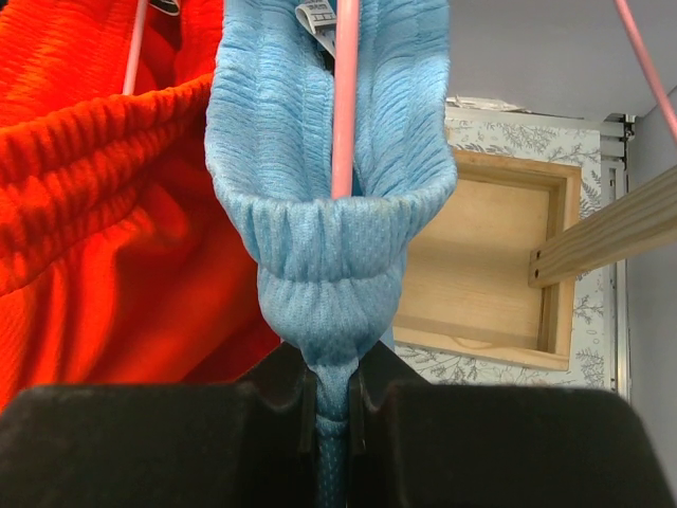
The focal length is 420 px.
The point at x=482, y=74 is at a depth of 0.54 m.
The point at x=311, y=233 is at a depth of 0.08 m.
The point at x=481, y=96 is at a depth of 0.58 m.
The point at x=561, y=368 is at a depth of 0.44 m.
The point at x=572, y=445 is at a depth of 0.03 m.
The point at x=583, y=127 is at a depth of 0.57 m.
